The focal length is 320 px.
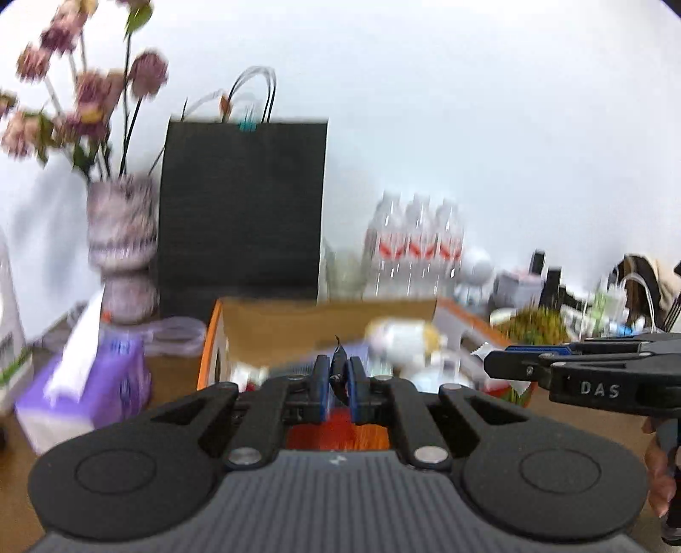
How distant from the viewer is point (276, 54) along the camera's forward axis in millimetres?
470

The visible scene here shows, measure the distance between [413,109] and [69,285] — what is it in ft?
2.656

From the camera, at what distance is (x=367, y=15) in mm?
467

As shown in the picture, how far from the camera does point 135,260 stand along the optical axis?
0.433m

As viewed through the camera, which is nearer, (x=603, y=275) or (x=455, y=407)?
(x=455, y=407)

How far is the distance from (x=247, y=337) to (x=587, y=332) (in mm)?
687

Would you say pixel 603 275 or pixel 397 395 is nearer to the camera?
pixel 397 395

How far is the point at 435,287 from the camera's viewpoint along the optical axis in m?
0.636

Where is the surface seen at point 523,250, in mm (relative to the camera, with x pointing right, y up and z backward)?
(465, 88, -705)

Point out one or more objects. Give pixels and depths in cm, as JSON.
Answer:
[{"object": "blurred orange box", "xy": [324, 328], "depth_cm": 44.2}]

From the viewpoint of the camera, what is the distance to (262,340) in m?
0.426

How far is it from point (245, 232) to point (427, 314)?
12.02 inches

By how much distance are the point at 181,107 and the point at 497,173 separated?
674mm

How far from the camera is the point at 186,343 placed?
415 mm

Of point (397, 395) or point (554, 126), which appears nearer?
point (397, 395)

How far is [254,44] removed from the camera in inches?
17.85

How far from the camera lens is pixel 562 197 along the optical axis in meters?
0.683

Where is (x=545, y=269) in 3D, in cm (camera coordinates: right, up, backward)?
(56.4, 4.3, -73.6)
